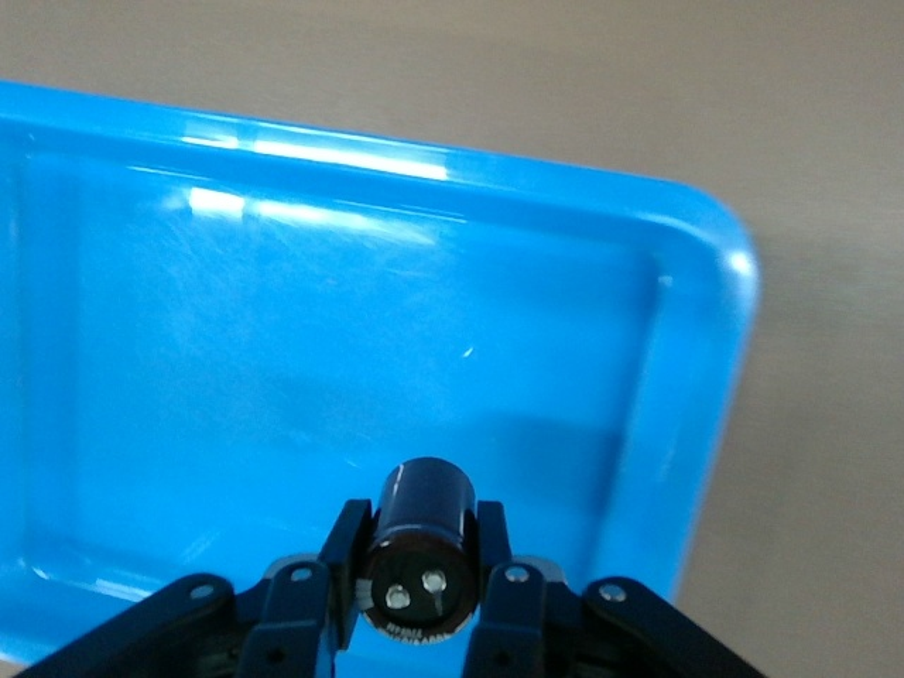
[request] How far is the blue tray from me, looking through this camera?
A. 44.5 centimetres
B. 23.8 centimetres
[reply] B
[request] how wide the capacitor is?
[reply] 2.6 centimetres
[request] I want to know how far the capacitor is from the camera.
A. 23.5 centimetres
B. 12.8 centimetres
C. 43.0 centimetres
D. 78.9 centimetres
[reply] B
[request] What length does the capacitor have?
A. 4.9 centimetres
B. 3.5 centimetres
C. 9.7 centimetres
D. 6.9 centimetres
[reply] A
